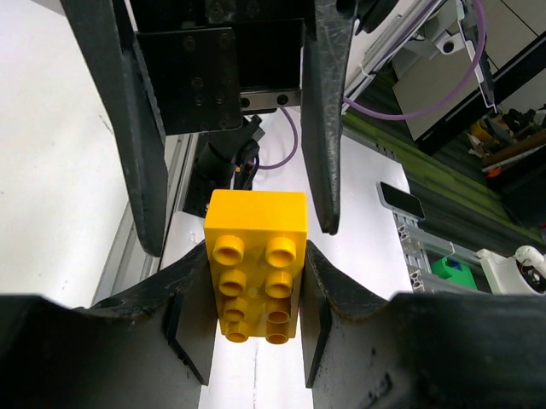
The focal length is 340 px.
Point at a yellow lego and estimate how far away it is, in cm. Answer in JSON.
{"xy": [254, 229], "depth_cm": 10.1}
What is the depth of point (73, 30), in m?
0.110
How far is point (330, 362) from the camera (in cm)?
6.7
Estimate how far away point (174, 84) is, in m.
0.150
